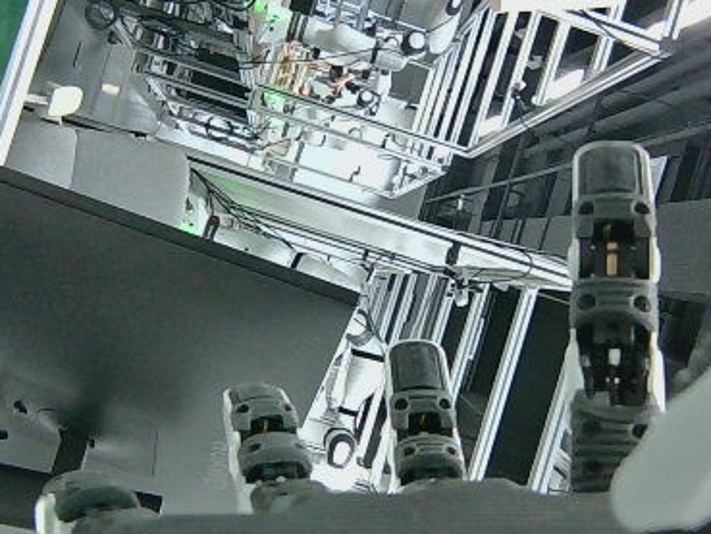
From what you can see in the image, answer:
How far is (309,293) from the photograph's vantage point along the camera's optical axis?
19.50 inches

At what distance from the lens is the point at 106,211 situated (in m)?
0.491

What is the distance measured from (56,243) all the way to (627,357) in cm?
39.3

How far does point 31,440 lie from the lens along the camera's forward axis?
747mm

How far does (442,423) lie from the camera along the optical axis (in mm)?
249

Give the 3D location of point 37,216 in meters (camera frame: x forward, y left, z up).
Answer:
(0.498, 0.176, 0.028)

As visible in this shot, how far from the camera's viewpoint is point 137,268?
51.0 centimetres

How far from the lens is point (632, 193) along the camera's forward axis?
7.74 inches

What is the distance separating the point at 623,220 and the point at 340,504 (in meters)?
0.114

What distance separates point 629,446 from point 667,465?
108 millimetres

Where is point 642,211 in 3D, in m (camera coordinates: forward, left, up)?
(0.198, -0.064, 0.012)

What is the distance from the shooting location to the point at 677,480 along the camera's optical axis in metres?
0.087

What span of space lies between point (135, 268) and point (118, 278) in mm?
19

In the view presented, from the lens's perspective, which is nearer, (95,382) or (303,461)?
(303,461)

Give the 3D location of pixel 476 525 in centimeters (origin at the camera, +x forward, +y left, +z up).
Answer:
(10.4, -1.4, -3.0)

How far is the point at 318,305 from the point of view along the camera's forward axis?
1.650ft

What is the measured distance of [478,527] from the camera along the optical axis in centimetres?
10.4

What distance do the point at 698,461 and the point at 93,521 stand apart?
134mm

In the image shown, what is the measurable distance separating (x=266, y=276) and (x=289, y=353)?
7.5 centimetres
